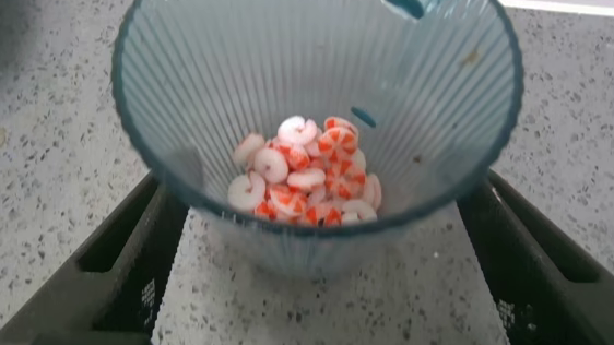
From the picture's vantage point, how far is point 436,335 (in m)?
0.149

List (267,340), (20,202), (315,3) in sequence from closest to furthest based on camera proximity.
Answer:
1. (315,3)
2. (267,340)
3. (20,202)

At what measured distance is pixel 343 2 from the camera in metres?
0.123

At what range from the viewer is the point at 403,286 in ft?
0.515

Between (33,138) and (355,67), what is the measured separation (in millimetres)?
173

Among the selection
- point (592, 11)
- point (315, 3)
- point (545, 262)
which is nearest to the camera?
point (545, 262)

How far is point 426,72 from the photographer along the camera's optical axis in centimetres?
11.6

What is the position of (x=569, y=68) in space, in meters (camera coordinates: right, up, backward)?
(0.153, 0.061, -0.213)

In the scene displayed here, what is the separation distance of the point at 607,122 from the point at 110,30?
29.2 centimetres

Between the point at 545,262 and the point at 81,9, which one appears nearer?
the point at 545,262

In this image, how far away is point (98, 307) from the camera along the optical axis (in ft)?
0.217

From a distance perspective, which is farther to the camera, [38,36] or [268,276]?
[38,36]

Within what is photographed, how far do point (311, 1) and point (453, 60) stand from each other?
52mm

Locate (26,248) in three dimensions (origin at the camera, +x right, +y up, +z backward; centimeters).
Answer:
(-13.1, -3.5, -15.9)

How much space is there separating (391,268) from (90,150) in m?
0.163

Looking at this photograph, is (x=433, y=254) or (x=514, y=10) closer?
(x=433, y=254)

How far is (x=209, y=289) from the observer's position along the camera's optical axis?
154 millimetres

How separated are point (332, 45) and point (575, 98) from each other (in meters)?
0.156

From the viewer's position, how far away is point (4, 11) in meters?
0.222

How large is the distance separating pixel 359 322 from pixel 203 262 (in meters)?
0.074

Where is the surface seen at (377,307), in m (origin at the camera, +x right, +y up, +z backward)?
(0.030, -0.059, -0.153)

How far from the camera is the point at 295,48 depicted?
0.136 meters

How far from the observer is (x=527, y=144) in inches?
7.49
